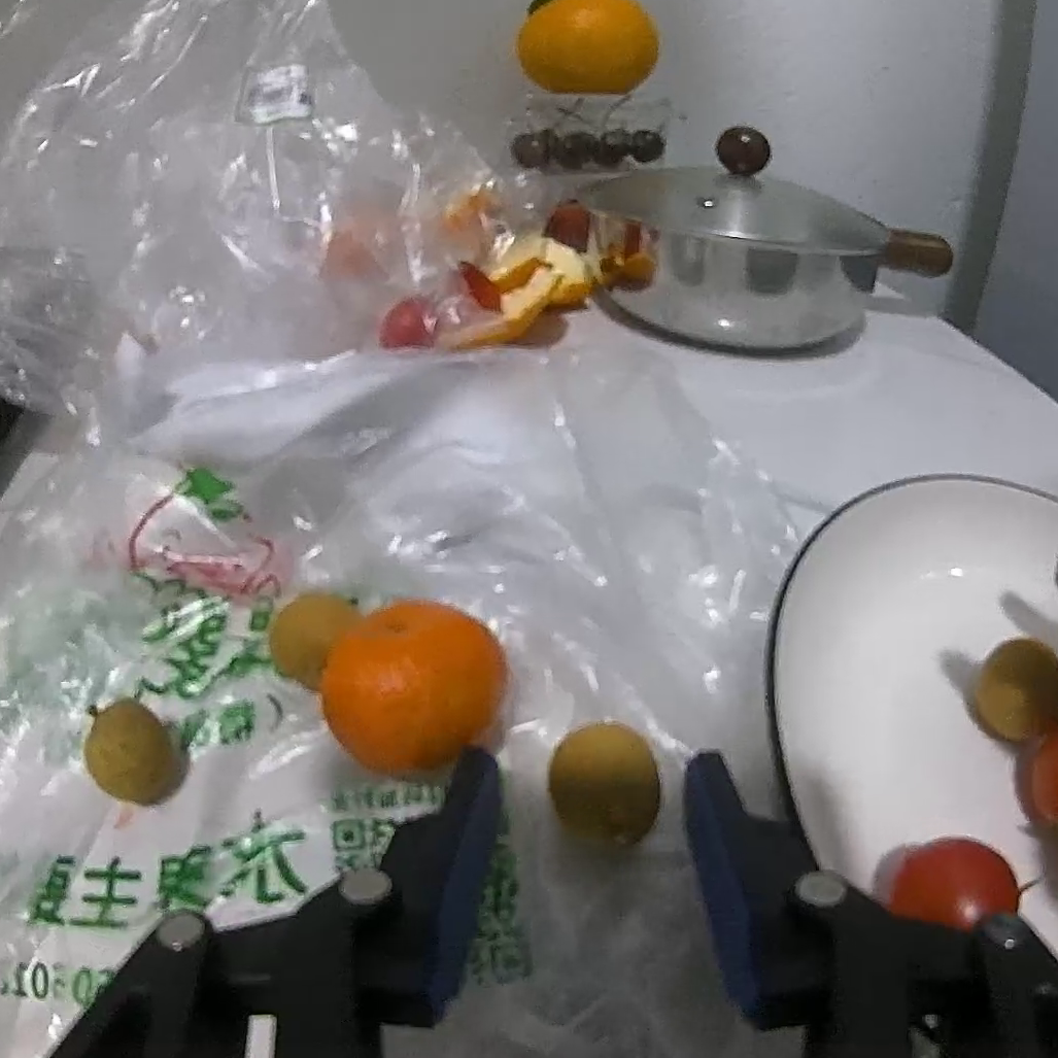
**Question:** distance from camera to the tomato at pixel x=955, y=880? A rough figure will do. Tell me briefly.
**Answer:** Measured from the camera, the tomato at pixel x=955, y=880 is 9 cm away.

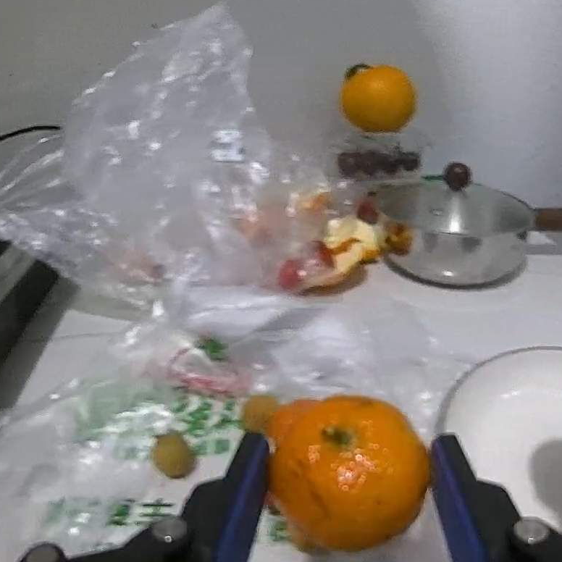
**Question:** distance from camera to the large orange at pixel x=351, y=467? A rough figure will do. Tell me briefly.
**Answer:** Measured from the camera, the large orange at pixel x=351, y=467 is 10 cm away.

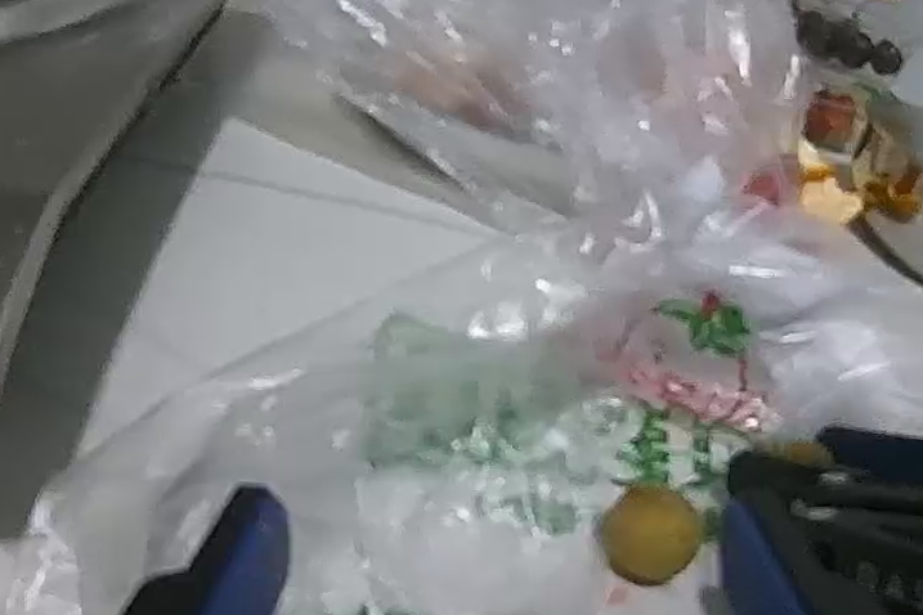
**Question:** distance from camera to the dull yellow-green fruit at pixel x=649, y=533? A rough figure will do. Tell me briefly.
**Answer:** Measured from the camera, the dull yellow-green fruit at pixel x=649, y=533 is 19 cm away.

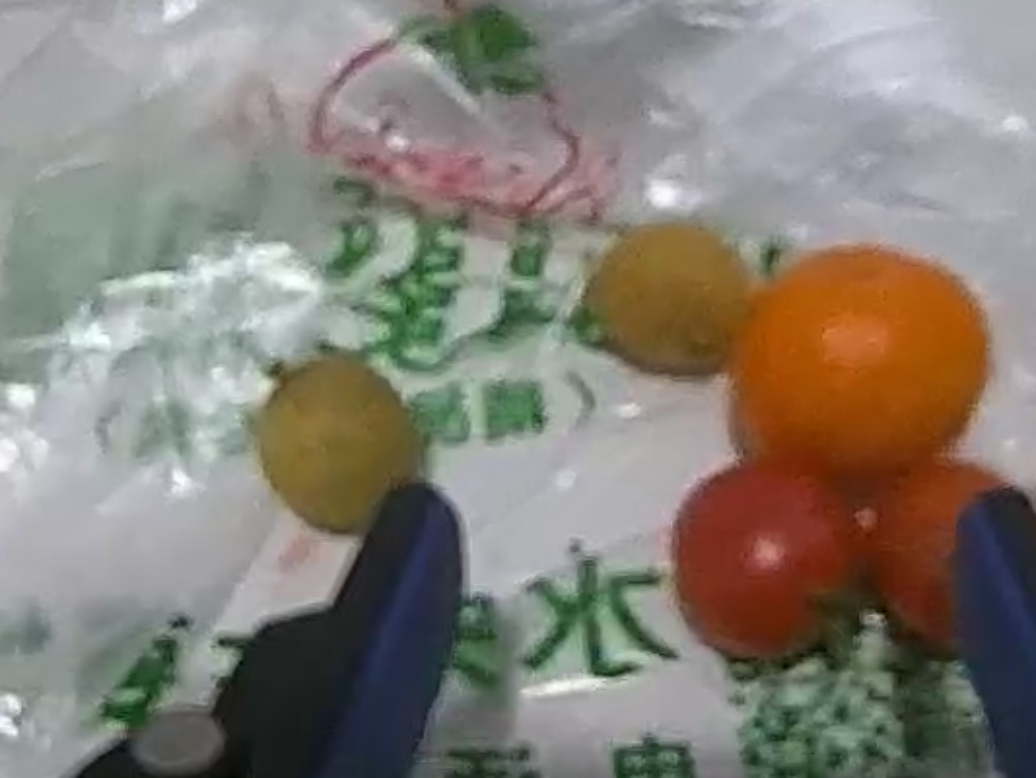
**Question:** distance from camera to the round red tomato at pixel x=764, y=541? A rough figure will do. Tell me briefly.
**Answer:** Measured from the camera, the round red tomato at pixel x=764, y=541 is 15 cm away.

